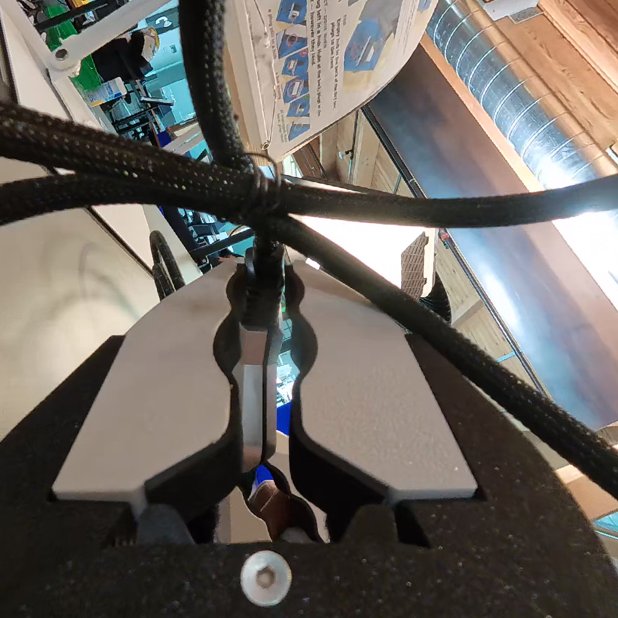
Query: How far back from point (x=441, y=515) is point (x=399, y=129) along the optical axis in millimetres?
Result: 2629 millimetres
Query: how far away is point (x=56, y=129) from point (x=135, y=394)
I need it in millimetres.
Result: 48 millimetres
Query: Which object has the greater depth, point (x=566, y=284) or point (x=135, y=394)?
Result: point (x=566, y=284)
Query: What is the distance between the camera and point (x=398, y=39) in millimetres?
Result: 494 millimetres
Query: Camera-wise, point (x=563, y=398) or point (x=56, y=129), which is closer?
Result: point (x=56, y=129)
